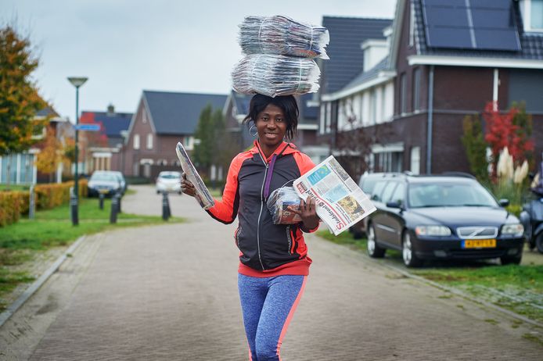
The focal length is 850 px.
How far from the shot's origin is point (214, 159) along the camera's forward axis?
71.4 metres

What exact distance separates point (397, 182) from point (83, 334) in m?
8.82

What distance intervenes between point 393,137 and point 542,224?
17258mm

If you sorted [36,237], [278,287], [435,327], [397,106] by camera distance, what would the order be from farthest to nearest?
1. [397,106]
2. [36,237]
3. [435,327]
4. [278,287]

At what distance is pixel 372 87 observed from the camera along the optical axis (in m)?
37.4

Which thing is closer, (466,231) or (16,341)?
(16,341)

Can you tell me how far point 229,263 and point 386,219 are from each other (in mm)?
2927

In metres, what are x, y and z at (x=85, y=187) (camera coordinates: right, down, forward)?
(-9.84, 0.35, 44.91)

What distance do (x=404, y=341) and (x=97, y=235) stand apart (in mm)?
14311

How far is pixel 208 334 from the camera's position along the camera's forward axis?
782 centimetres

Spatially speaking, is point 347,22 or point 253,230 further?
point 347,22

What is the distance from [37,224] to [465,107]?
1530 centimetres

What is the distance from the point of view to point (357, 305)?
9.67m

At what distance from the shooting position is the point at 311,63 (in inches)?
186

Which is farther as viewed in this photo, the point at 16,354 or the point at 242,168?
the point at 16,354

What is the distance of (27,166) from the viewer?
160ft

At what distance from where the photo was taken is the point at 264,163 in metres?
4.49

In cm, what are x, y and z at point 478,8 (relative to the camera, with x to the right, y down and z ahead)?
(732, -610, 3000)

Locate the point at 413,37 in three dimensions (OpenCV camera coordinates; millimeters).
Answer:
(5190, -5218, 31000)

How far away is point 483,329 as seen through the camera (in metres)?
8.16

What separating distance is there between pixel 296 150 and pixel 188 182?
60 centimetres

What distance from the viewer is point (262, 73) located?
459cm

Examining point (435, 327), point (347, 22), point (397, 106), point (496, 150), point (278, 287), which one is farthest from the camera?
point (347, 22)
